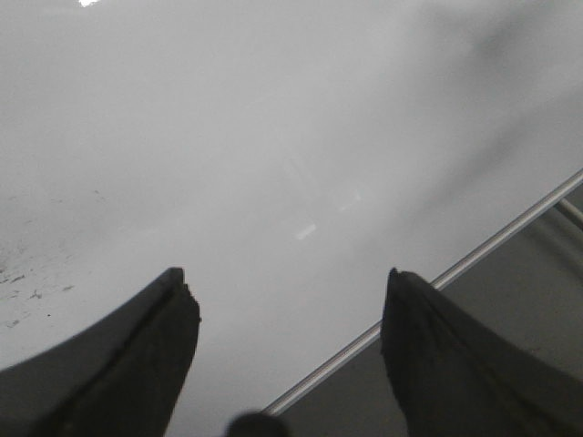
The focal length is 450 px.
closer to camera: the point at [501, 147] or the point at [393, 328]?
the point at [393, 328]
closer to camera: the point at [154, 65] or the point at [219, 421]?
the point at [154, 65]
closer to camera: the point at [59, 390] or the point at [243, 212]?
the point at [59, 390]
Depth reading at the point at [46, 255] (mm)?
around 299 millimetres
